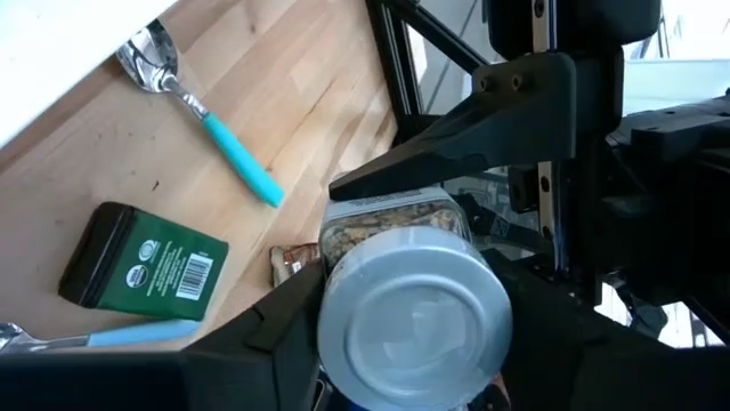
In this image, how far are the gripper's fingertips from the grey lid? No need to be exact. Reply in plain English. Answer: From the fingertips, the distance to the grey lid comes to 0.03 m.
